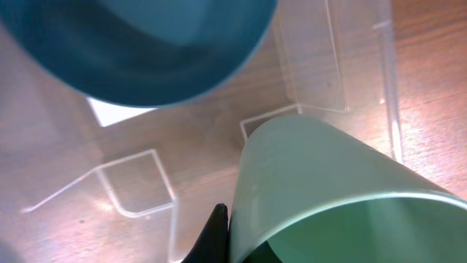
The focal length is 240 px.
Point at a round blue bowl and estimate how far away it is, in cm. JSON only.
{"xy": [144, 53], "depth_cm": 21.7}
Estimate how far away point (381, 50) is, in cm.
26.1
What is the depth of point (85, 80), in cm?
18.6
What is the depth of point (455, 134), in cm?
29.7
